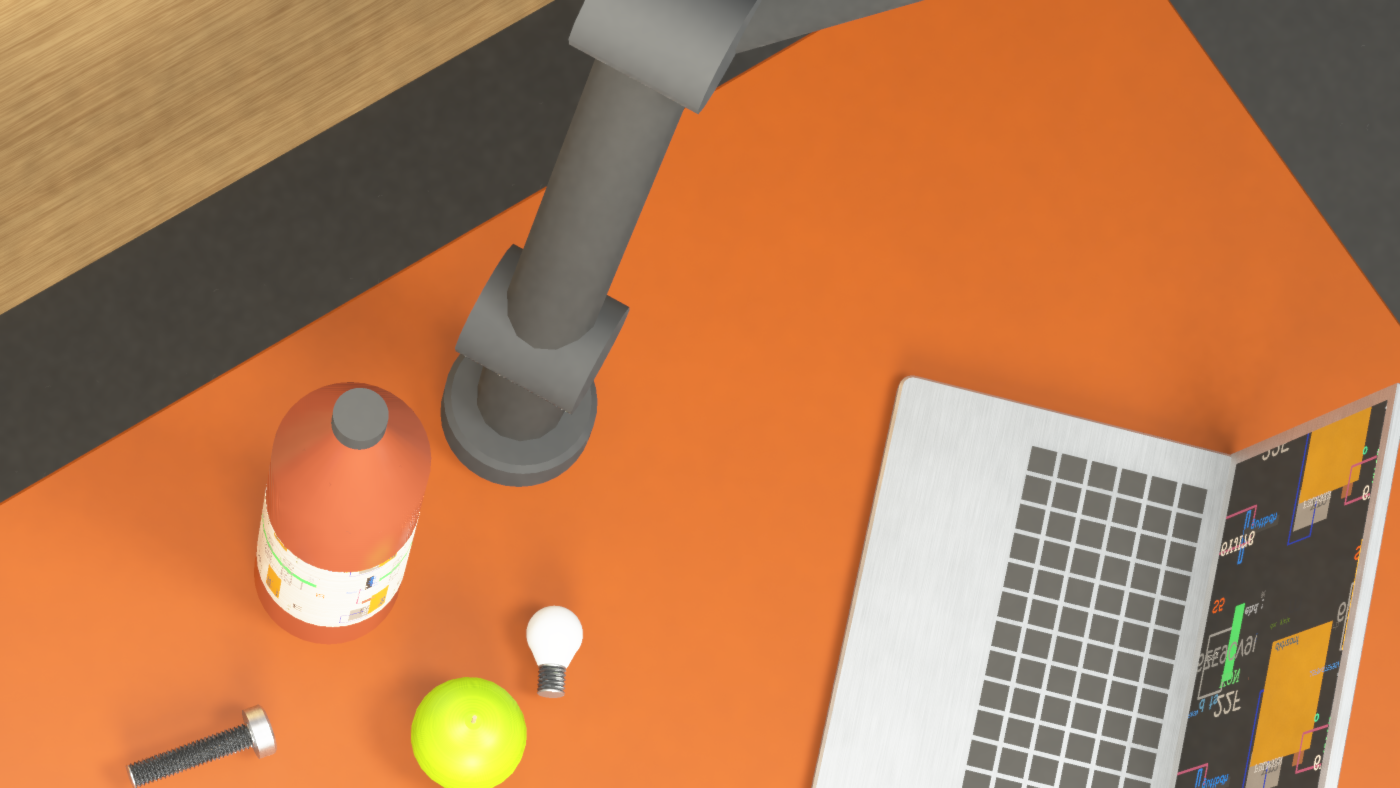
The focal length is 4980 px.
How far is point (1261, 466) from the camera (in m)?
3.01
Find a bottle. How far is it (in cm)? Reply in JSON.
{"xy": [340, 511], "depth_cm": 272.3}
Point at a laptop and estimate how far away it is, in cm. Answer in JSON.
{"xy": [1107, 601], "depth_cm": 301.1}
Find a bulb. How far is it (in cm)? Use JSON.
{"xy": [553, 646], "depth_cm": 294.1}
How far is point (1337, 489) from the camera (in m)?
2.90
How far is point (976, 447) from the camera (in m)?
3.03
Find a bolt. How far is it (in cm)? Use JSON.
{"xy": [208, 749], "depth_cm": 290.4}
